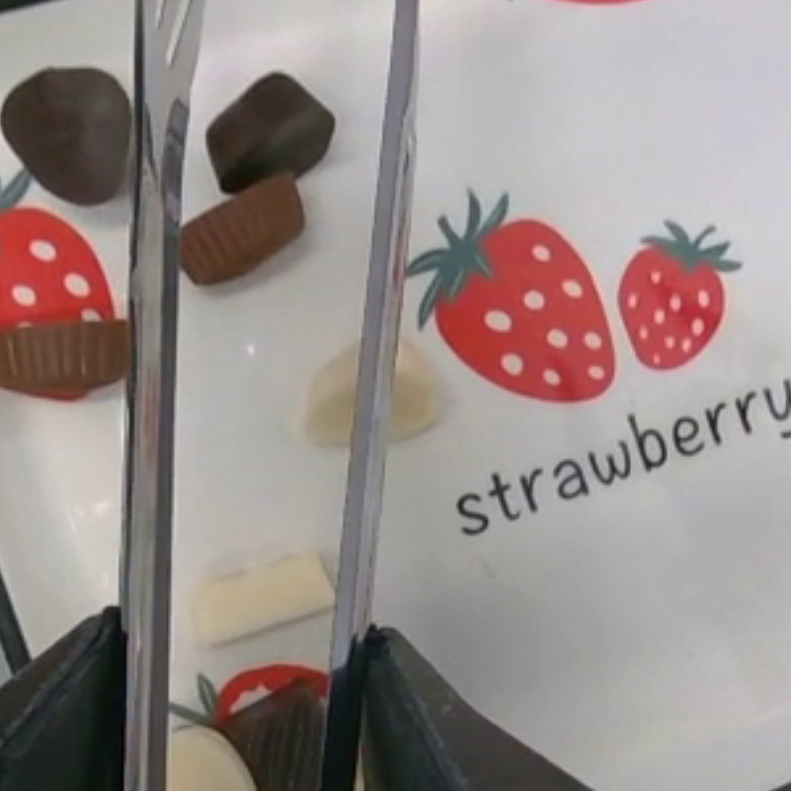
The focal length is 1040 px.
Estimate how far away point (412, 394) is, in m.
0.279
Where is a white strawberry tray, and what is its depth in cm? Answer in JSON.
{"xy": [763, 228], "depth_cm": 29.6}
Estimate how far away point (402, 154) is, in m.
0.280
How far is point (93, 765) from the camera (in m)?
0.122
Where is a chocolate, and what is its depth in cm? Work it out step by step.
Position in the image: (241, 233)
Opposite edges: (227, 202), (261, 264)
Size in pixels = sqrt((261 - 227)^2 + (264 - 202)^2) = 71 px
Real size: about 1.7 cm
Depth = focal length * real size / size in pixels = 1040 * 1.7 / 71 = 24.9 cm
